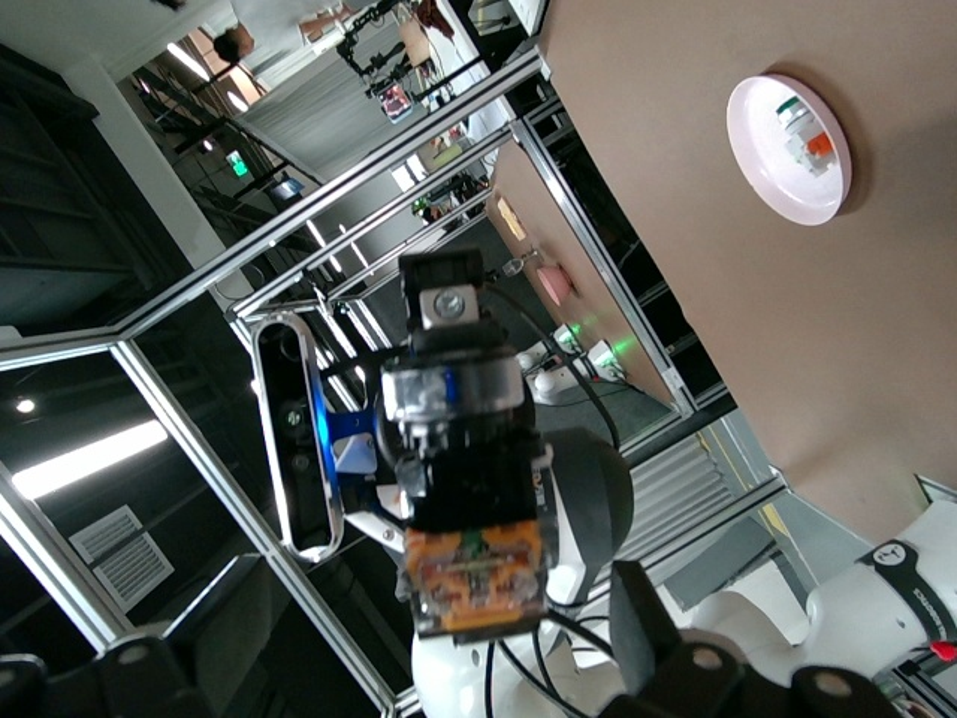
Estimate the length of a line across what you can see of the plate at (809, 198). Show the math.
Physical size ~ 18.0 cm
Edge pixels: (748, 78), (832, 217)
Size in pixels = sqrt((832 - 748)**2 + (217 - 78)**2) = 162 px
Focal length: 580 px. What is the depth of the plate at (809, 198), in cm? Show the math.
Distance = focal length * physical size / size in pixels = 580 * 18.0 / 162 = 64.4 cm
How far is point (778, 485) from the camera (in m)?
1.424
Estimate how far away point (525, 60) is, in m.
1.281
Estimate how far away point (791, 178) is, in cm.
66.9
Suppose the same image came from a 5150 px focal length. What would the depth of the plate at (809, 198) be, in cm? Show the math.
Distance = focal length * physical size / size in pixels = 5150 * 18.0 / 162 = 572.2 cm
